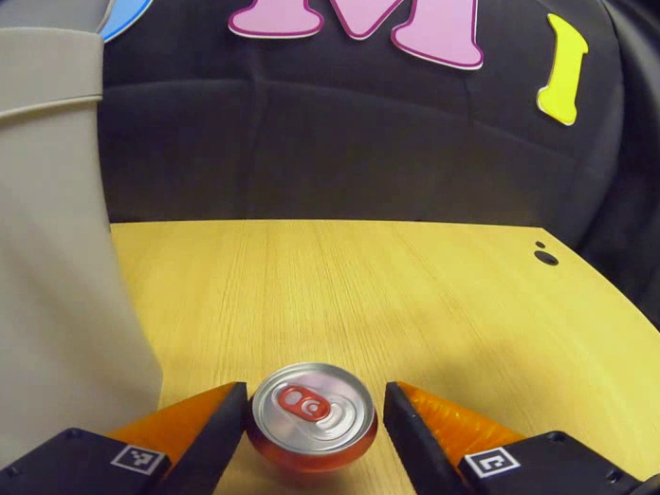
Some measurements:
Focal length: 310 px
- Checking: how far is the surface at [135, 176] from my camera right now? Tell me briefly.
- The camera is 39.8 cm from the surface at [135, 176].
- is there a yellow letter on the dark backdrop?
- yes, there's a yellow letter at the upper right.
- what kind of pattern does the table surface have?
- light wood grain
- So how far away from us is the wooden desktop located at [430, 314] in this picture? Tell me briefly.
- The depth is 35.4 cm.
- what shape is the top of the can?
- the top of the can is round.
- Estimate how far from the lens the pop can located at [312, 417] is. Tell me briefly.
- 11.9 cm or so.
